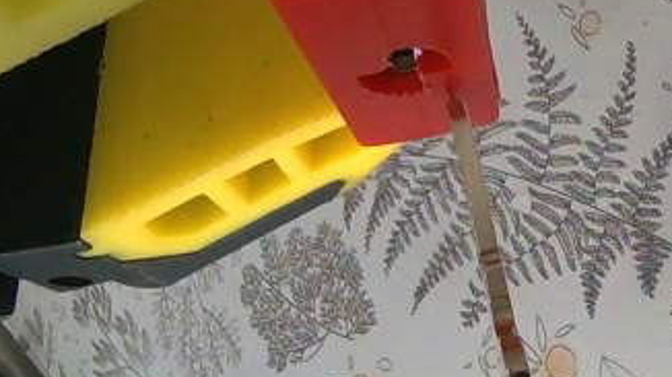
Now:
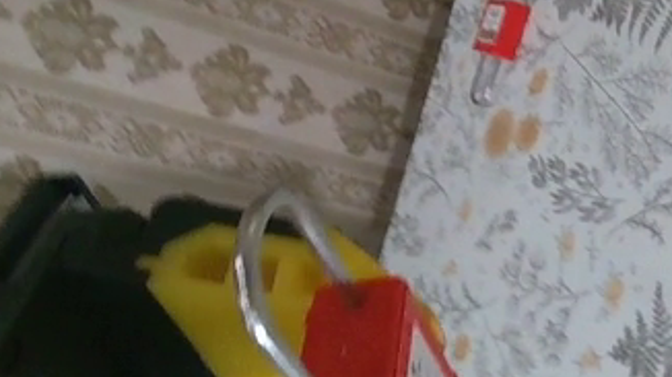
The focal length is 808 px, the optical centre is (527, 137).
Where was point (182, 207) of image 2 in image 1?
moved
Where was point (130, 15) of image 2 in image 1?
out of view
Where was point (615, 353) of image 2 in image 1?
hidden
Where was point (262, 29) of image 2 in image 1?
out of view
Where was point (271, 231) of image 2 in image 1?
moved
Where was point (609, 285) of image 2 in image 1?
hidden
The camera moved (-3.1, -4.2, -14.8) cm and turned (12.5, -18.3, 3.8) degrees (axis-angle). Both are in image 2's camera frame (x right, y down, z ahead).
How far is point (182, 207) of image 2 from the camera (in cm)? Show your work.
Match in image 1: it moved, so can't triangulate
Depth by eye ~ 18.7 cm
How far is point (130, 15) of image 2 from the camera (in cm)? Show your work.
Match in image 1: out of view, so can't triangulate
Depth by eye ~ 68.8 cm
